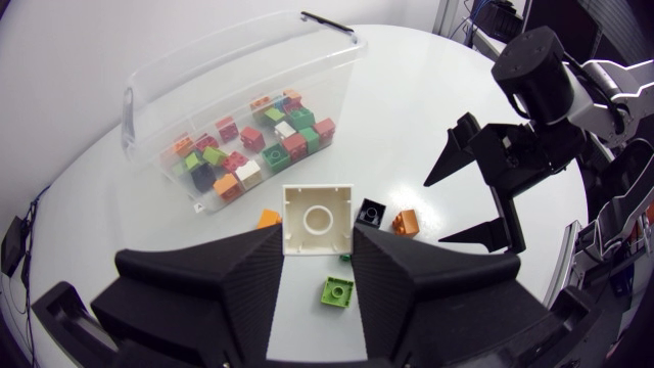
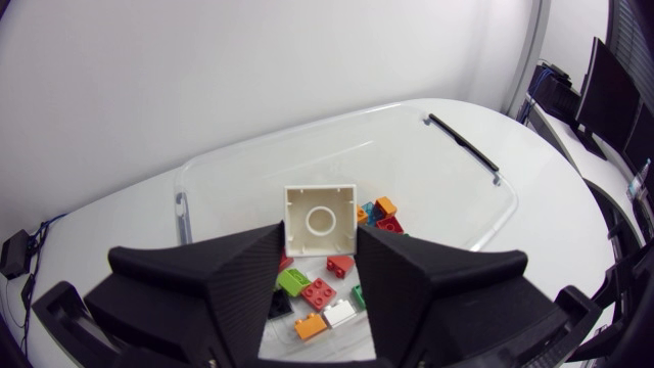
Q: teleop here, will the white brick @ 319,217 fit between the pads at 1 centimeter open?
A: No
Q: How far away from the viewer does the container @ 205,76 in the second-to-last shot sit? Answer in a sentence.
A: Measured from the camera, the container @ 205,76 in the second-to-last shot is 30.4 centimeters away.
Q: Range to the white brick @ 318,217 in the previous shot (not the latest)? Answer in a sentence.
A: Relative to the camera, the white brick @ 318,217 in the previous shot (not the latest) sits at a depth of 10.7 centimeters.
